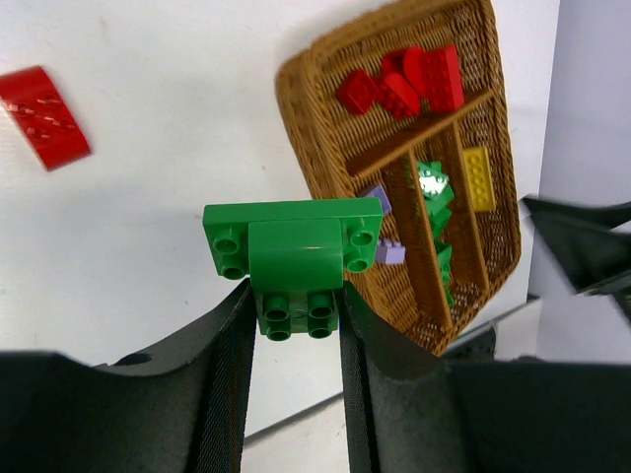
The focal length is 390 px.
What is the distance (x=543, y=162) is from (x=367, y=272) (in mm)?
580

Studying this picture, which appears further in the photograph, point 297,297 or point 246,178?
point 246,178

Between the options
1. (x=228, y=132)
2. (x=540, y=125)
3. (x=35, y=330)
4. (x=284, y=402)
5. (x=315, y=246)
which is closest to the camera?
(x=315, y=246)

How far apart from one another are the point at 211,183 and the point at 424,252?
263mm

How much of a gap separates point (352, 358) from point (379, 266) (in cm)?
38.3

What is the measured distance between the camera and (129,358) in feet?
0.25

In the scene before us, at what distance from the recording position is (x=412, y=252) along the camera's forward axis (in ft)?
1.59

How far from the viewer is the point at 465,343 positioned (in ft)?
2.08

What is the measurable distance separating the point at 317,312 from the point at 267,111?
0.867 ft

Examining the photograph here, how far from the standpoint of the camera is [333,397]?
478mm

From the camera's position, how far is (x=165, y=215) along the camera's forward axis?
318 mm

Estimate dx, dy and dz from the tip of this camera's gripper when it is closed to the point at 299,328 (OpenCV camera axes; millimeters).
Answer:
(0, 18, 4)

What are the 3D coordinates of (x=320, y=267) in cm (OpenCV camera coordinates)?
(0.2, 1.0, 13.2)

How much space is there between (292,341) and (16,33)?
34.4 cm

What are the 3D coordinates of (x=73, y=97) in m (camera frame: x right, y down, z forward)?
(-0.168, -0.099, 0.266)

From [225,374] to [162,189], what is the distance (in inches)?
10.09

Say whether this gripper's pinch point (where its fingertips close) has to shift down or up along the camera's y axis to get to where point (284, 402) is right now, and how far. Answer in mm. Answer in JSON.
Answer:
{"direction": "down", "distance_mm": 165}

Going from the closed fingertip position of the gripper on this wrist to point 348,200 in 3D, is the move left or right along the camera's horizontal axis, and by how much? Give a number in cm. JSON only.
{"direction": "right", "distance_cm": 1.8}

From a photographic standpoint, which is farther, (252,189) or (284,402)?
(284,402)

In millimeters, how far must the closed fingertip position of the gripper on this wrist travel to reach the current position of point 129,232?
209

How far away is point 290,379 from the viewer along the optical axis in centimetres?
43.0

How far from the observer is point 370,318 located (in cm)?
10.3

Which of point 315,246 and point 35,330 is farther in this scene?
point 35,330

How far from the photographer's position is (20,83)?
23.7cm

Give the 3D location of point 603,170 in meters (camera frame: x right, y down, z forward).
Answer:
(0.517, -0.121, 0.681)

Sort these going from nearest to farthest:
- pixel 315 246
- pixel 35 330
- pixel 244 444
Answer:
pixel 315 246 < pixel 35 330 < pixel 244 444

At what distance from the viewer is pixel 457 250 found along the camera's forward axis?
0.54 meters
